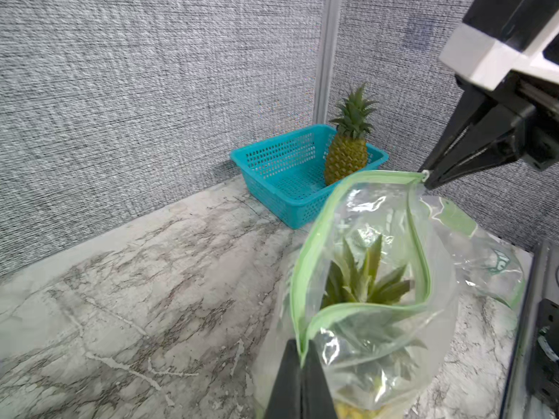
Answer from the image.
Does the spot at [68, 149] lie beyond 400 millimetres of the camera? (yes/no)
Yes

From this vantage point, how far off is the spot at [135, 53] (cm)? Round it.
51 centimetres

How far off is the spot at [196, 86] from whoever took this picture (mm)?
601 millimetres

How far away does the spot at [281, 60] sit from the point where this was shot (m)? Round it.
0.72 metres

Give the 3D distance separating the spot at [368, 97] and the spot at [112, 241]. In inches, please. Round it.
30 inches

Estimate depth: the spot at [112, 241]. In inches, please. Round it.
20 inches

